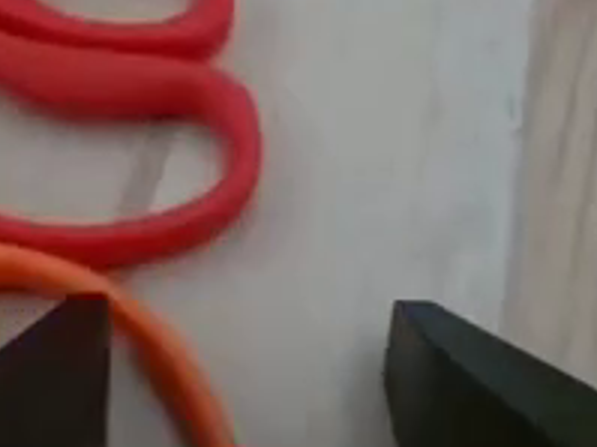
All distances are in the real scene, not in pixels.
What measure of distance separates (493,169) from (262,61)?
33 millimetres

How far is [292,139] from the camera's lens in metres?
0.128

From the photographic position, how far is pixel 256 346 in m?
0.115

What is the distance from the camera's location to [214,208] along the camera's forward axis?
118 mm

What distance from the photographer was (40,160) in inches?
4.90

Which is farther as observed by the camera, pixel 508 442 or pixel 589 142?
pixel 589 142

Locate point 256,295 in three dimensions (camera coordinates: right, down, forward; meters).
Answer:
(-0.005, 0.008, 0.118)

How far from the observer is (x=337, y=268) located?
0.394 ft

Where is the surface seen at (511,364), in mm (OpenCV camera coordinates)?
(18, 12, 89)

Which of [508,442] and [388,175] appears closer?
[508,442]

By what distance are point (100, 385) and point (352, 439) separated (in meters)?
0.030

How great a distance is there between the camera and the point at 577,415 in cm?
8.0

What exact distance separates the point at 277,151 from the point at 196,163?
0.011 metres

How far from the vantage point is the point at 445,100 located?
0.132 m

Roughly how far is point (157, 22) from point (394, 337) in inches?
2.07

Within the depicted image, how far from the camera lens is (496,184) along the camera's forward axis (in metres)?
0.127

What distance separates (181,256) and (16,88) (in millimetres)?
33

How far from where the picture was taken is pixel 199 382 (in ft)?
0.360

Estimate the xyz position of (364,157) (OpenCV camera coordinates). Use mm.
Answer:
(8, -9, 128)

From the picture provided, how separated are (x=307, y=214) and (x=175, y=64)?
0.086 ft
